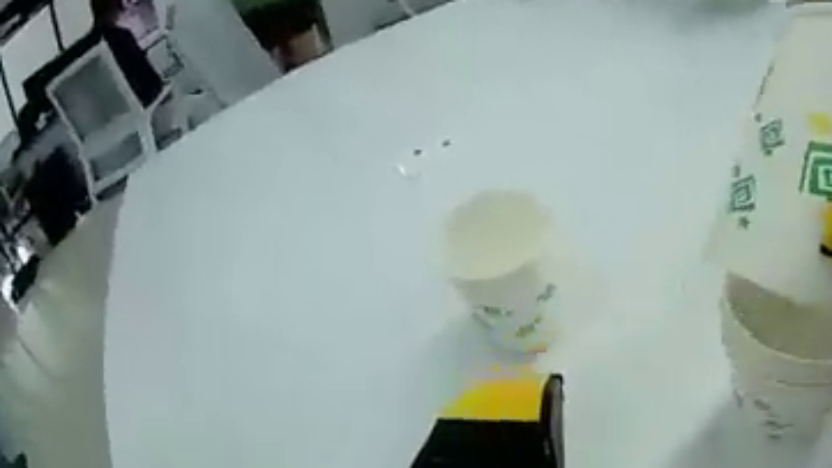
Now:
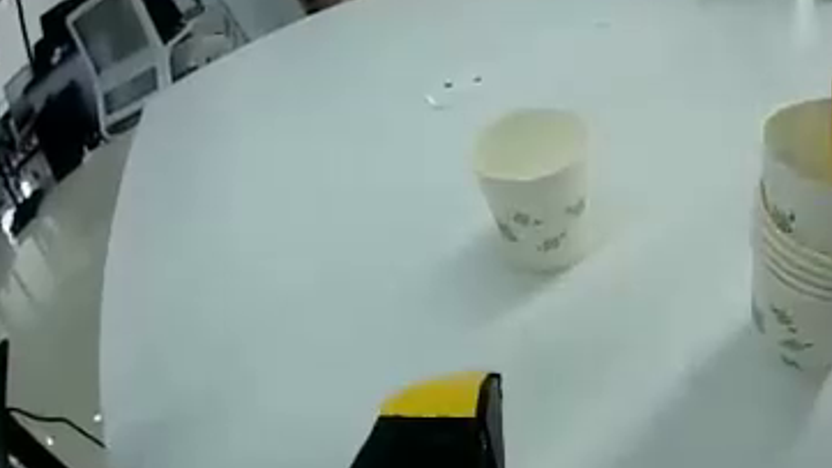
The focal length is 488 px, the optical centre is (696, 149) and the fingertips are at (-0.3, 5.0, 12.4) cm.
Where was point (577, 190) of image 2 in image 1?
[545, 277]
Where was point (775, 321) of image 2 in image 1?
[754, 406]
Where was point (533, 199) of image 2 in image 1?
[501, 292]
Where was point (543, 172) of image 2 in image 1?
[507, 269]
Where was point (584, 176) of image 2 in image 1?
[550, 262]
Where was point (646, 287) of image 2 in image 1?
[626, 366]
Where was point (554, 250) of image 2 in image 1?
[530, 334]
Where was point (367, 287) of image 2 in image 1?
[352, 377]
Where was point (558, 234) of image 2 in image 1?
[533, 320]
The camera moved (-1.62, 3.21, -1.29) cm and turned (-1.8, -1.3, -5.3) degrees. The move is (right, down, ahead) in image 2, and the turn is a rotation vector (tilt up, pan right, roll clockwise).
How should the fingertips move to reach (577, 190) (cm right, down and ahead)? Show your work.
Match in image 1: (545, 277)
Lens distortion: too large to triangulate
Depth ~ 26.9 cm
Right of the camera = (x - centre x) * depth / focal length = (577 - 696) * 26.9 / 488 = -6.6 cm
Down from the camera = (y - centre y) * depth / focal length = (190 - 149) * 26.9 / 488 = 2.3 cm
Offset = (right, down, depth) - fingertips = (-6.6, 2.3, 26.9) - (-0.3, 5.0, 12.4) = (-6.3, -2.7, 14.5) cm
Is that point where the fingertips would close? no
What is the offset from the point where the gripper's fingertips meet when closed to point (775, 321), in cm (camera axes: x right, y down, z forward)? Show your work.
Match in image 1: (754, 406)
Lens distortion: too large to triangulate
Depth ~ 21.7 cm
Right of the camera ~ 3.7 cm
Down from the camera ~ 8.1 cm
Offset = (right, down, depth) - fingertips = (3.7, 8.1, 21.7) - (-0.3, 5.0, 12.4) = (4.0, 3.1, 9.3) cm
Is that point where the fingertips would close? no
